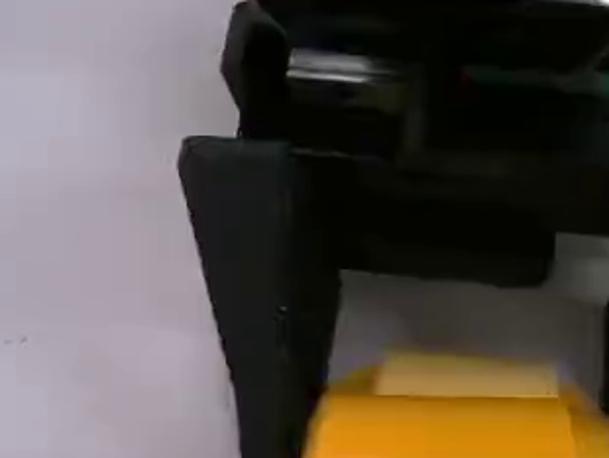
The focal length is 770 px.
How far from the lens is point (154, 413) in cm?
18.3

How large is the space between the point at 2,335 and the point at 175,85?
0.338 ft

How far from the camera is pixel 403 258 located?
0.586 feet

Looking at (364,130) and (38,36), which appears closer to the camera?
(364,130)

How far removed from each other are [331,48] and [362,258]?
62 mm

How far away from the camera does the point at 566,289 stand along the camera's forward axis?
0.625ft

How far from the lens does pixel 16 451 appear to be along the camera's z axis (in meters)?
0.181

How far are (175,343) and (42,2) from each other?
6.74 inches

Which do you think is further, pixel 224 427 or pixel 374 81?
pixel 224 427

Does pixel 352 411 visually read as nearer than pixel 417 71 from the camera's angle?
Yes

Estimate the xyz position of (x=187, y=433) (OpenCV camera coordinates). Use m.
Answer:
(-0.026, 0.047, 0.178)

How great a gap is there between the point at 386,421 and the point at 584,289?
114 millimetres

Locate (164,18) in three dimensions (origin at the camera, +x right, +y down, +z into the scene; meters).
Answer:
(-0.048, -0.074, 0.297)

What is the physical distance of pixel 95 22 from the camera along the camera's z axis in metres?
0.301

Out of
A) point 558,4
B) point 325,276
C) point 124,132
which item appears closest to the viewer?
point 558,4

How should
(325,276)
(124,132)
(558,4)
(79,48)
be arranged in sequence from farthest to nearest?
(79,48)
(124,132)
(325,276)
(558,4)

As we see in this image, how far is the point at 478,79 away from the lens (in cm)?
13.2

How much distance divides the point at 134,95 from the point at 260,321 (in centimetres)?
15.5

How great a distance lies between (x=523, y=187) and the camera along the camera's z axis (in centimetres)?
13.8

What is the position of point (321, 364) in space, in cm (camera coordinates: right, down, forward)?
(0.4, 2.9, 16.5)

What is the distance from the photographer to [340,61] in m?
0.141

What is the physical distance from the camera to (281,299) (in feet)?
0.432

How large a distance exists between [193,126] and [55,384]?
0.312 feet
